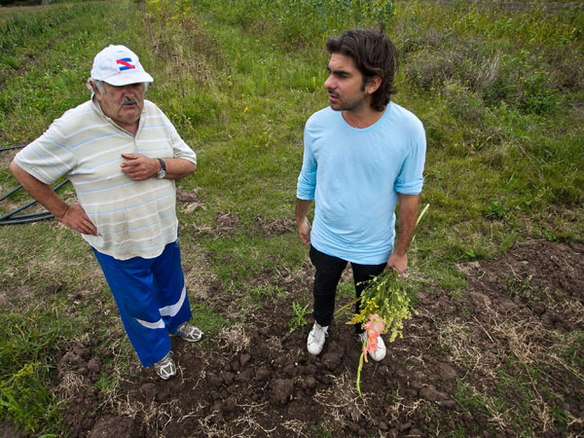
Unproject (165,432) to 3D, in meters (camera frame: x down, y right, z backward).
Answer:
(1.33, -0.79, -2.22)

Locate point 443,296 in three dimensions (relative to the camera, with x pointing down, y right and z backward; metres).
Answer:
(0.68, 1.32, -3.11)

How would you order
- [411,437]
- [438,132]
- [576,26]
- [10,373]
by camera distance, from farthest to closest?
1. [576,26]
2. [438,132]
3. [10,373]
4. [411,437]

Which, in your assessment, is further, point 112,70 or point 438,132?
point 438,132

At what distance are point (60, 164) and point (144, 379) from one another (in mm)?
1601

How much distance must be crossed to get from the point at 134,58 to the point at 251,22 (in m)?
9.26

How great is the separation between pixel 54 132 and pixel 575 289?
13.1ft

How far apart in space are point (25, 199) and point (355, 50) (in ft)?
15.6

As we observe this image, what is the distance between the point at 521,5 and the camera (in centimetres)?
966

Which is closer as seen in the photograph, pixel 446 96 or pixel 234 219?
pixel 234 219

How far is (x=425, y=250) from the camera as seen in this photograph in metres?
3.57

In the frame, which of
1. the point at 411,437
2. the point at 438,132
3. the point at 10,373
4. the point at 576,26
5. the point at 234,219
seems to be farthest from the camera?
the point at 576,26

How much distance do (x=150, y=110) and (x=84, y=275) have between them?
219 cm

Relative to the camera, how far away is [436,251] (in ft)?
11.7

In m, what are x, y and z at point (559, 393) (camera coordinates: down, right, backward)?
(1.17, 1.79, -2.38)

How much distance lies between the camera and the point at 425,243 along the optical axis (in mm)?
3648

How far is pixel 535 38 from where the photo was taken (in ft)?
23.2

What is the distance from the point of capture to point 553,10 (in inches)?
352

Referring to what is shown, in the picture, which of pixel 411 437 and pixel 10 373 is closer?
pixel 411 437

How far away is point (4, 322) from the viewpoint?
2.93 m

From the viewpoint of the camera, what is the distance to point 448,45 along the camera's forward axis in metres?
6.91

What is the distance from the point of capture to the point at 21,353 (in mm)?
2660

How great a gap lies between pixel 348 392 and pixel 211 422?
91 centimetres
